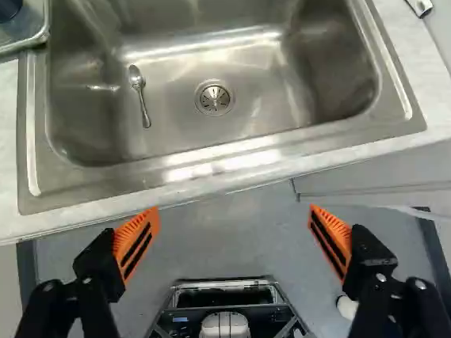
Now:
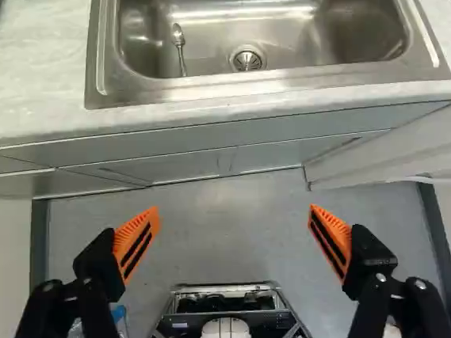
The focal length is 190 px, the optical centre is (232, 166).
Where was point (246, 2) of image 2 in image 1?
[207, 34]
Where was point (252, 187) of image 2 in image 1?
[241, 204]
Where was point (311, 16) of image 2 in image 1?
[278, 42]
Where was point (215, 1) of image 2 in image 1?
[173, 35]
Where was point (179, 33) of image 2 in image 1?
[137, 76]
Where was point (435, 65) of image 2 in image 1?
[407, 115]
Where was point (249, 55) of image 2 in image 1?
[216, 89]
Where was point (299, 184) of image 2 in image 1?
[288, 194]
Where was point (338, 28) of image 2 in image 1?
[307, 56]
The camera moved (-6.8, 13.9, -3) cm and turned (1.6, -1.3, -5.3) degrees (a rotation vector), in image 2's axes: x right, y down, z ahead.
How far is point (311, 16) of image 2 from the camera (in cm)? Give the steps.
Match in image 1: (278, 42)
Lens distortion: small
With the camera's turn undone = (278, 42) rotated by (-1.6, 1.3, 5.3) degrees = (293, 54)
Shift in y = 54 - 16 = 38 px
Pixels from centre = 54 - 166 = -112 px
Depth = (focal length * move down - pixels from centre * move ahead) / shift = (190 * 13.9 - (-112) * (-3)) / 38 = (2641 - 336) / 38 = 2305 / 38 = 60.7 cm
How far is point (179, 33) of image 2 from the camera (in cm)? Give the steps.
Match in image 1: (137, 76)
Lens distortion: small
With the camera's turn undone = (137, 76) rotated by (-1.6, 1.3, 5.3) degrees = (152, 75)
Shift in y = 75 - 33 = 42 px
Pixels from centre = 75 - 166 = -91 px
Depth = (focal length * move down - pixels from centre * move ahead) / shift = (190 * 13.9 - (-91) * (-3)) / 42 = (2641 - 273) / 42 = 2368 / 42 = 56.4 cm
